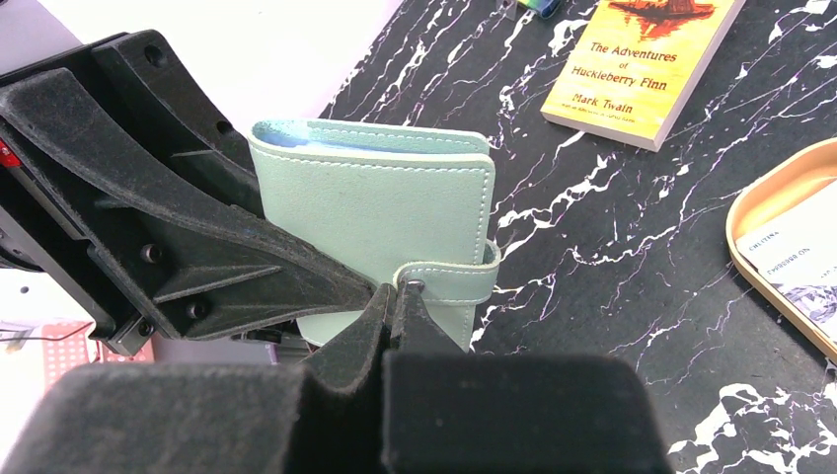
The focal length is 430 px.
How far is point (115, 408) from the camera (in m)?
0.031
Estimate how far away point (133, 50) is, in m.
0.139
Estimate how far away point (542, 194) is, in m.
0.390
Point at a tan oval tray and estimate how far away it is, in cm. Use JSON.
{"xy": [803, 175], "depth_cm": 26.3}
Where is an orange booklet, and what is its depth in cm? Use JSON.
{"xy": [649, 41], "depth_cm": 34.6}
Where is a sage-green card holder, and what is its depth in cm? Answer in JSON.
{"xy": [376, 190], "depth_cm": 12.8}
